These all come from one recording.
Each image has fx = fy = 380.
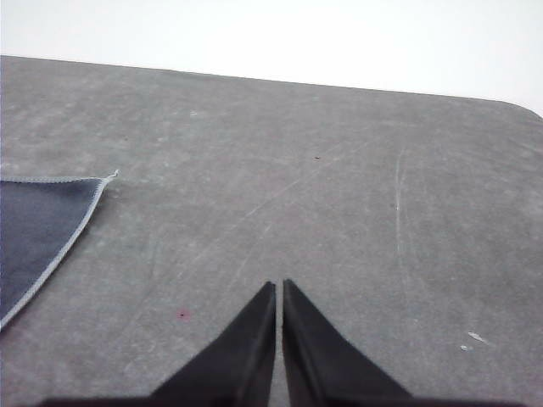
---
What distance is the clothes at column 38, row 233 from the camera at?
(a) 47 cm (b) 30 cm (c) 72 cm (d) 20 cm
(b) 30 cm

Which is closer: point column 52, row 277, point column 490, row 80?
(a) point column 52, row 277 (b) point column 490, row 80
(a) point column 52, row 277

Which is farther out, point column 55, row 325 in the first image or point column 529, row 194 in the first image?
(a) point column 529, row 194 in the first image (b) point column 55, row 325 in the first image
(a) point column 529, row 194 in the first image

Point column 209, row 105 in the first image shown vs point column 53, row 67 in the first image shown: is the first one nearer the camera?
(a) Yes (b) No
(a) Yes

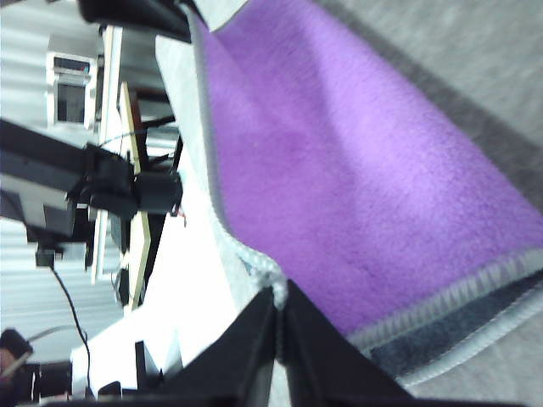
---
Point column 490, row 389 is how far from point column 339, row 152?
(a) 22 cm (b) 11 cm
(b) 11 cm

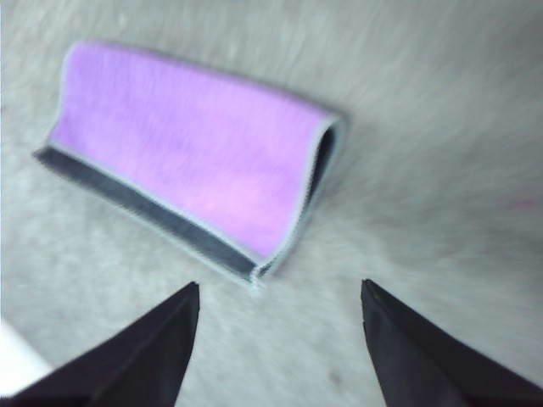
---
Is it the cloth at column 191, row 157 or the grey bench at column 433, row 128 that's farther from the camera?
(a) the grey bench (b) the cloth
(b) the cloth

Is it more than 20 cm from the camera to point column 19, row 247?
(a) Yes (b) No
(a) Yes

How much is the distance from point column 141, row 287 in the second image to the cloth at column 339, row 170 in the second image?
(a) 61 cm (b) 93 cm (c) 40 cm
(b) 93 cm

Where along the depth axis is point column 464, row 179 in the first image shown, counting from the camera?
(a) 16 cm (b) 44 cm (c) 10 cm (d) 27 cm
(b) 44 cm

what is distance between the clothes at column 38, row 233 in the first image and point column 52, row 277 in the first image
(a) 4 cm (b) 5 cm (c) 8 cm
(b) 5 cm

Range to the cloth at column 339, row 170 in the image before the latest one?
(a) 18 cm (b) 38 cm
(a) 18 cm

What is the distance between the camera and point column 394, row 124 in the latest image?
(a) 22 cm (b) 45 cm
(a) 22 cm

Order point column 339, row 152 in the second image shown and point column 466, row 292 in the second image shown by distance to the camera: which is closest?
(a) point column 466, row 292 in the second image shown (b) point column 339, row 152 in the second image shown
(a) point column 466, row 292 in the second image shown

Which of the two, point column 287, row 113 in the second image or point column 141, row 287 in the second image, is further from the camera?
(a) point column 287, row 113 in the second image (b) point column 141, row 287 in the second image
(b) point column 141, row 287 in the second image

